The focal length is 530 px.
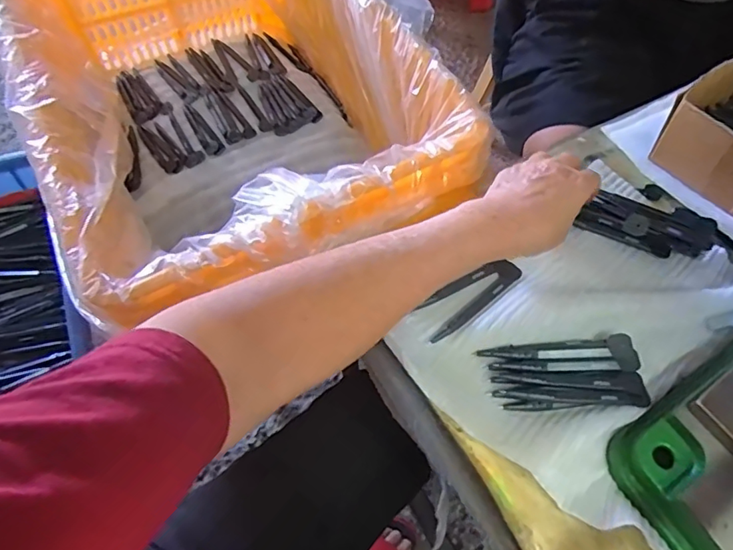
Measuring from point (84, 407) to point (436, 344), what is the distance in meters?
0.23

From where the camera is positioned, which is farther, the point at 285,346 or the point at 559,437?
the point at 559,437

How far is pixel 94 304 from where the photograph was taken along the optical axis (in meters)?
0.37

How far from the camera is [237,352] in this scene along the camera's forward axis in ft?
0.89

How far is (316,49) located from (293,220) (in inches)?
15.63

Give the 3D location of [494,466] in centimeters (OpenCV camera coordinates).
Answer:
(8.2, 12.1, 34.1)

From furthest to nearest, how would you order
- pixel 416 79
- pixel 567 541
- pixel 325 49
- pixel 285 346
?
pixel 325 49 > pixel 416 79 > pixel 567 541 > pixel 285 346

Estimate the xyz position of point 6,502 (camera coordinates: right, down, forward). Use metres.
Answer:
(-0.114, 0.072, 0.179)

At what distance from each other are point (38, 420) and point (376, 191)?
28.4cm

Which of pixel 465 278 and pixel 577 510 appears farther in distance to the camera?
pixel 465 278

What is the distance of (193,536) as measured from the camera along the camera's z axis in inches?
17.74

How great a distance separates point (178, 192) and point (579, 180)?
0.45m

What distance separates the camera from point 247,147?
65.7cm

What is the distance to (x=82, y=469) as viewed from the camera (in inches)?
8.04

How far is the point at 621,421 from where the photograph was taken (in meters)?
0.35

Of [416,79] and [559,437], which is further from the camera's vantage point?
[416,79]

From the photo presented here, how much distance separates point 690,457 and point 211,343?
0.29m

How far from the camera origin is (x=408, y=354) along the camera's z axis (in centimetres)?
37.1

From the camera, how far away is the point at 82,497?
0.20m

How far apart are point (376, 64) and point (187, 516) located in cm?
45.1

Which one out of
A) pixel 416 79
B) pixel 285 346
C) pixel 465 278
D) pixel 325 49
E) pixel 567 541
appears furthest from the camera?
pixel 325 49

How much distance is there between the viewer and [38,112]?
444 mm

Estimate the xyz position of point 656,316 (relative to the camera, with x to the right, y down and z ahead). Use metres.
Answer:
(0.209, 0.029, 0.376)
